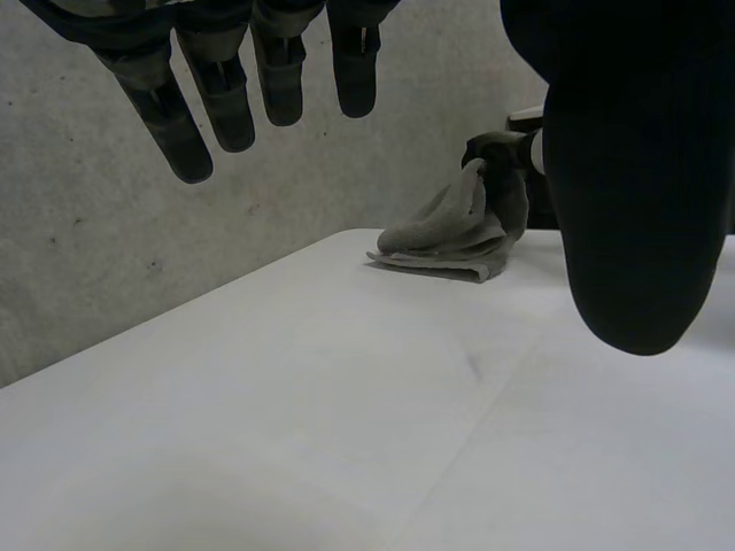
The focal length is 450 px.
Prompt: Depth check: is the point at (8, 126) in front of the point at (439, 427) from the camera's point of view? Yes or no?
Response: No

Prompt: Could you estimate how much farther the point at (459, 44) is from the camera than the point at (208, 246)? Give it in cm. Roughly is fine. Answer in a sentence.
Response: It's 59 cm deeper.

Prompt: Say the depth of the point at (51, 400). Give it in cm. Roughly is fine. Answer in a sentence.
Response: The camera is 49 cm from the point at (51, 400).

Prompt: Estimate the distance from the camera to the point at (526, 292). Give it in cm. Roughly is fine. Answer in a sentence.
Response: It's roughly 54 cm from the lens.

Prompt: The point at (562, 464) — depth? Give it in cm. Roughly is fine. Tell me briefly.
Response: Roughly 29 cm.

